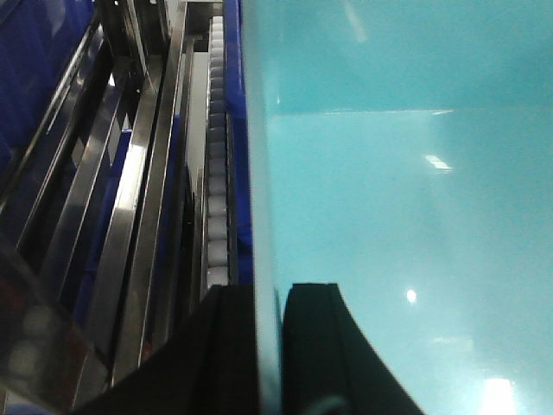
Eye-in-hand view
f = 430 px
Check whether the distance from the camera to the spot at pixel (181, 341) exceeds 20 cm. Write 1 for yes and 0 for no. 0
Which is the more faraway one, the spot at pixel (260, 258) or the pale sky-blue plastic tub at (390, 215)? Of the spot at pixel (260, 258) and the pale sky-blue plastic tub at (390, 215), the camera is farther from the pale sky-blue plastic tub at (390, 215).
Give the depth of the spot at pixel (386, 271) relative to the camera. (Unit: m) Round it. The spot at pixel (386, 271) appears at a camera distance of 0.21 m.
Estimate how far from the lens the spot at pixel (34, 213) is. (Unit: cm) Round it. Measured from the camera, the spot at pixel (34, 213) is 49 cm away.
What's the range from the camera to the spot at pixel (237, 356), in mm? Relative to the camera, the spot at pixel (237, 356) sits at a depth of 82 mm.
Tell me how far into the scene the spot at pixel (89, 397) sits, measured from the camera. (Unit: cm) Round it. The estimated depth of the spot at pixel (89, 397) from the camera is 32 cm.
